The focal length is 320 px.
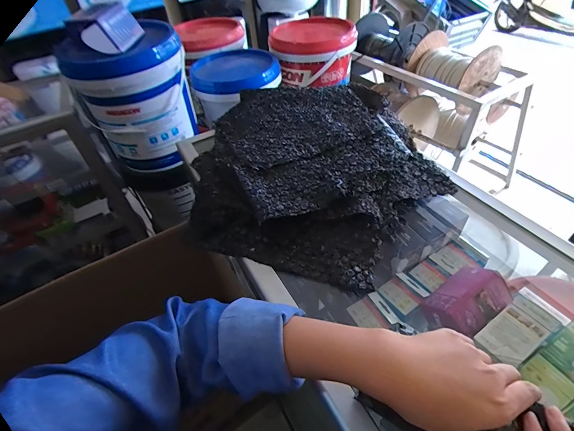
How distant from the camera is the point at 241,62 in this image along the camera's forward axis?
1202 millimetres

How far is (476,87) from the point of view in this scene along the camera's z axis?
1.313 metres

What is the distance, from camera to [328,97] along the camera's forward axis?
0.692 meters

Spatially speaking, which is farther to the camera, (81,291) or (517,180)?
(517,180)

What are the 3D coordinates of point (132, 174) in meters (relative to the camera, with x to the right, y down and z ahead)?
(-0.532, -0.140, 1.088)

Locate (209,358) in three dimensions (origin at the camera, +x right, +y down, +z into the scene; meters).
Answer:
(-0.070, 0.129, 0.283)

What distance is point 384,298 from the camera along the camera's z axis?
0.526 meters

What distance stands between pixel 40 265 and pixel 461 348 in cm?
154.1

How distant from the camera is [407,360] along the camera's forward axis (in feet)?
0.734

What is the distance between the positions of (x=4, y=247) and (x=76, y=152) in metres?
0.442

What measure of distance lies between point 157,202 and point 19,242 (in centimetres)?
53.4

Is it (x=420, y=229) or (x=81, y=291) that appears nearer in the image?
(x=420, y=229)

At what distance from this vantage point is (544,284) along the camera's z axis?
2.488 ft

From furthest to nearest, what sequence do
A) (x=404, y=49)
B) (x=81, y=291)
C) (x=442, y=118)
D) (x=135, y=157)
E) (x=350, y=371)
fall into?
(x=442, y=118) > (x=404, y=49) > (x=135, y=157) > (x=81, y=291) > (x=350, y=371)

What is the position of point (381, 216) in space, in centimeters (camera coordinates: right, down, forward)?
(13.9, 0.2, 46.6)

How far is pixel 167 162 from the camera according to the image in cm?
99.2

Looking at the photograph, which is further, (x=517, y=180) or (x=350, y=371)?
(x=517, y=180)

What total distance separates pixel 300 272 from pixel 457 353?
0.724 feet

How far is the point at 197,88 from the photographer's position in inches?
41.04

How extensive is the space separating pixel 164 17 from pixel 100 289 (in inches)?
74.31

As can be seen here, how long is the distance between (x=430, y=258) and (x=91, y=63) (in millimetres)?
893

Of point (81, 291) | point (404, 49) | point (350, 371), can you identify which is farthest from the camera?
point (404, 49)

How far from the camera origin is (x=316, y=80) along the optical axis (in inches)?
44.77
